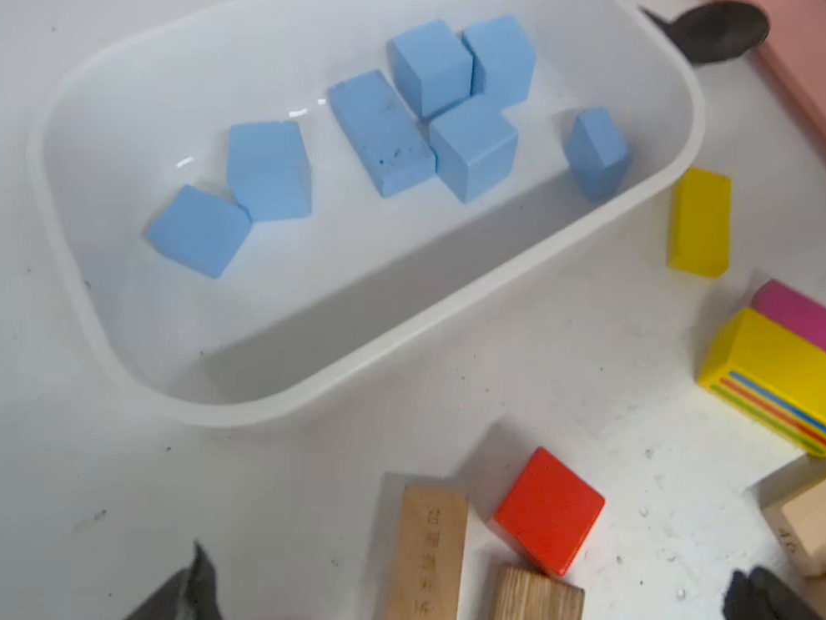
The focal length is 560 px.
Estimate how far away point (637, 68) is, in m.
0.258
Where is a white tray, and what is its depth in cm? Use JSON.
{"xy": [229, 350], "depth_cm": 23.8}
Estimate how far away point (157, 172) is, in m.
0.263
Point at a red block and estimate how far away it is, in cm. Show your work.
Pixel: (551, 506)
Opposite edges: (524, 550), (577, 475)
Apparent size = sqrt((577 - 524)^2 + (550 - 475)^2) = 92 px
Physical size: about 3.0 cm
Distance from the camera = focal length * physical size / apparent size = 560 * 3.0 / 92 = 18.3 cm
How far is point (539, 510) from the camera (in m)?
0.194
